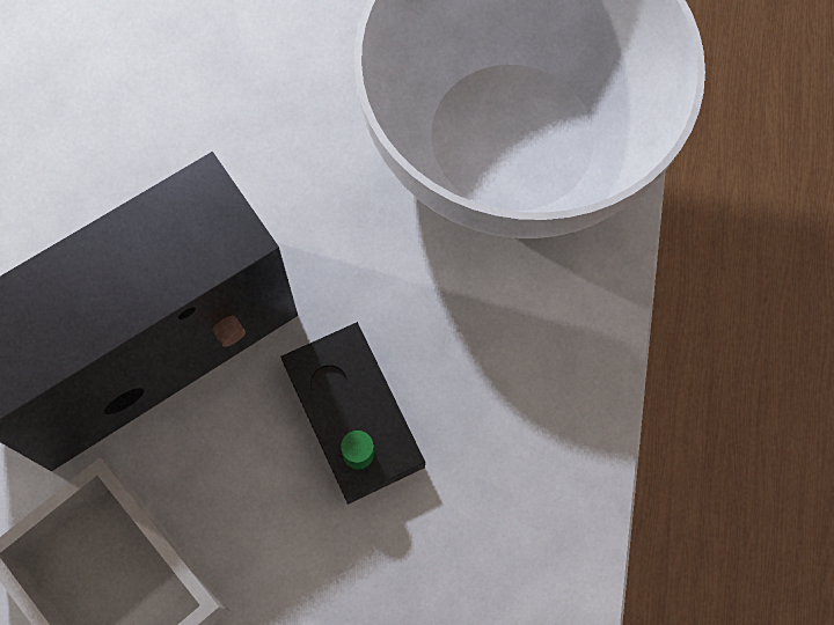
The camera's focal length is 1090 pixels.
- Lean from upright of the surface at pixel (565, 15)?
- 30 deg.
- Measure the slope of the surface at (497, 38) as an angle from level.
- 49 deg.
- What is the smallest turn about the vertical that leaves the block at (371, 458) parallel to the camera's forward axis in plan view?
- 29 deg.
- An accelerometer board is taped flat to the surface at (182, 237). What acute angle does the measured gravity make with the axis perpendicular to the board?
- 0 deg.
